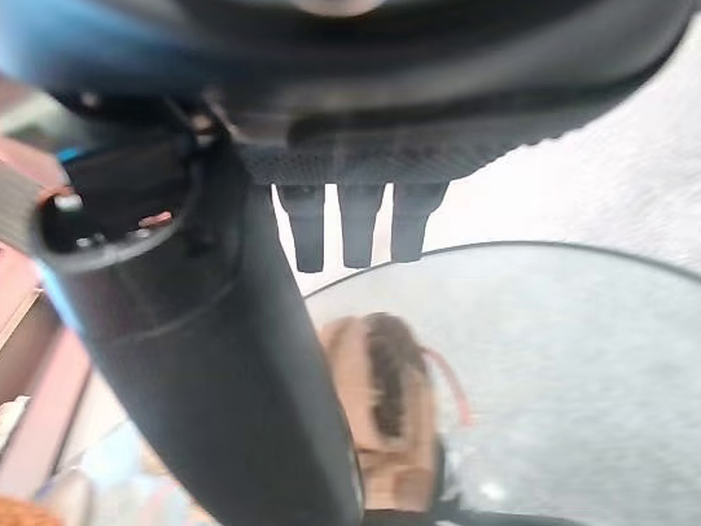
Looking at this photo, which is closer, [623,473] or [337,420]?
[337,420]

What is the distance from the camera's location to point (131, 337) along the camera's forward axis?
0.176 ft

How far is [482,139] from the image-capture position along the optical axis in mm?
59

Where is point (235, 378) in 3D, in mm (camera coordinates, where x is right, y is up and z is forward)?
(-19, -19, 60)

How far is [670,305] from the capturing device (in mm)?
115

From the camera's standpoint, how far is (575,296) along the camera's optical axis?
15.2cm

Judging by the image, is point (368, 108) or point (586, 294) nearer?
point (368, 108)

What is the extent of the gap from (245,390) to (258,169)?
36 millimetres

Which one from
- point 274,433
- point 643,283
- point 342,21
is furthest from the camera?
point 643,283

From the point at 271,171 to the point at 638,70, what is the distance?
0.051m

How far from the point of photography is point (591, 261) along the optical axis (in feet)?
0.448

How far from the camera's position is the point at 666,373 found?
0.109 meters

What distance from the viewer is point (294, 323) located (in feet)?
0.222

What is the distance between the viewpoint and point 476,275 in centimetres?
18.8

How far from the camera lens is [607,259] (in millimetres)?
134

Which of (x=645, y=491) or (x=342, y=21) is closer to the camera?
(x=342, y=21)

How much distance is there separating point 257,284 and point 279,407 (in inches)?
0.88

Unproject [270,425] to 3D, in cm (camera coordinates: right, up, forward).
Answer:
(-1.4, -2.8, 6.5)

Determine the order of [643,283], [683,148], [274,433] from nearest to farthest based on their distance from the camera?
[274,433]
[643,283]
[683,148]

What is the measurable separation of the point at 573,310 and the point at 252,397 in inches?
5.37

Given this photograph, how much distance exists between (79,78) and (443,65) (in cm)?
4.5

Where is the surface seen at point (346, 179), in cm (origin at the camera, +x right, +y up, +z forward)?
(-0.1, 1.4, 6.7)

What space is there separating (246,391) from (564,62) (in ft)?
0.207
